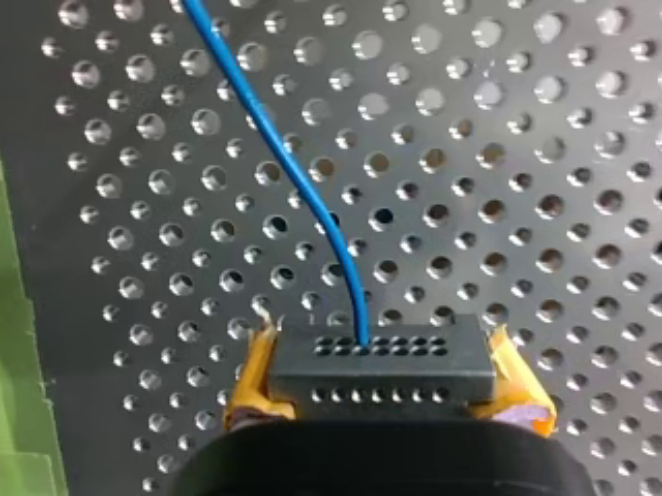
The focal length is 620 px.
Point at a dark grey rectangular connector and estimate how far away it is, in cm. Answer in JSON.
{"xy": [414, 377], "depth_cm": 11.2}
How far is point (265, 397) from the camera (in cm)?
11.5
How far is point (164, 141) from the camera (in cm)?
22.6
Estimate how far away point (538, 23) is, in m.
0.205
